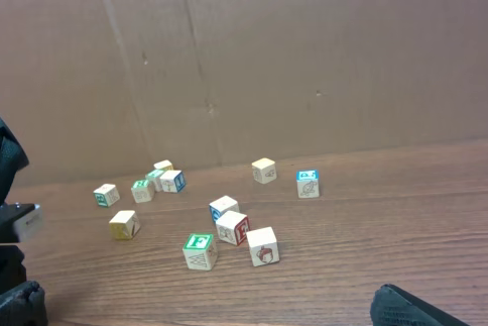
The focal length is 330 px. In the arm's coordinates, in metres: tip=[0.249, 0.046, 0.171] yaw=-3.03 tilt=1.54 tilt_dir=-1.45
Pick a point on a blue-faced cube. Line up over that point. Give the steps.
Blue-faced cube: at (306, 176)
Where the gripper would land: below the picture
Offset right in the picture ≈ 0.097 m
Offset up in the picture ≈ 0.363 m
Picture right, in the arm's axes = (cos(yaw), sin(yaw)) = (cos(-3.03), sin(-3.03)) = (-0.994, -0.111)
Picture up, in the arm's axes = (-sin(yaw), cos(yaw)) = (0.111, -0.994)
Move = offset right × picture right + offset up × picture up = 0.097 × (-0.994, -0.111) + 0.363 × (0.111, -0.994) = (-0.056, -0.372) m
New position = tip + move = (0.249, 0.046) + (-0.056, -0.372) = (0.193, -0.326) m
Distance to move = √((-0.056)² + (-0.372)²) = 0.376 m
Lined up before moving (within 0.02 m)? 0.376 ≥ 0.02, so no
